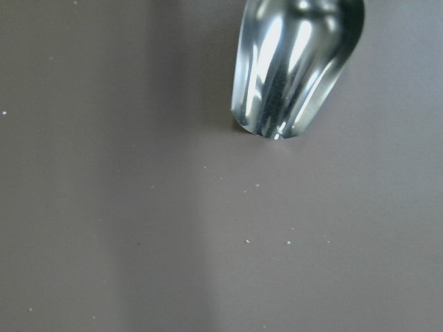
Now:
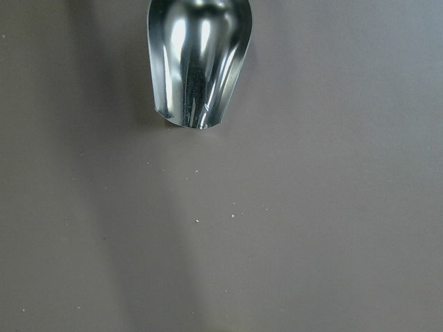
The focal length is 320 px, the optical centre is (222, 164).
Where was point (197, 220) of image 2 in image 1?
[247, 241]
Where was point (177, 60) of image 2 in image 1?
[266, 61]
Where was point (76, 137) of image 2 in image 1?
[132, 124]
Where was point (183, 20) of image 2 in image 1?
[280, 19]
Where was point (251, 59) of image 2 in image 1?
[341, 73]
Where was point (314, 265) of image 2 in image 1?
[369, 314]
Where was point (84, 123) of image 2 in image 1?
[144, 111]
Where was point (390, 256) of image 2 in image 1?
out of view
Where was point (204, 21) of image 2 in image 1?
[303, 23]
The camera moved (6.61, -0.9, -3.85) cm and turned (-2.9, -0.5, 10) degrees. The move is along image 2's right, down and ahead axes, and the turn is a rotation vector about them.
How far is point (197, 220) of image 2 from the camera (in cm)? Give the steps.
In image 1: (247, 241)
Lens distortion: small
Without the rotation = (247, 241) rotated by (2.9, 0.5, -10) degrees = (261, 219)
Parallax in x = 261 - 197 = 64 px
Pixels from centre = 261 - 222 = 39 px
Depth = (focal length * move right - pixels from centre * move ahead) / parallax = (320 * 6.61 - 39 * (-3.85)) / 64 = (2115.2 - (-150.15)) / 64 = 2265.35 / 64 = 35.4 cm
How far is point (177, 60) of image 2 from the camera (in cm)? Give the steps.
In image 1: (266, 61)
Lens distortion: small
Without the rotation = (266, 61) rotated by (2.9, 0.5, -10) degrees = (249, 36)
Parallax in x = 249 - 177 = 72 px
Pixels from centre = 249 - 222 = 27 px
Depth = (focal length * move right - pixels from centre * move ahead) / parallax = (320 * 6.61 - 27 * (-3.85)) / 72 = (2115.2 - (-103.95)) / 72 = 2219.15 / 72 = 30.8 cm
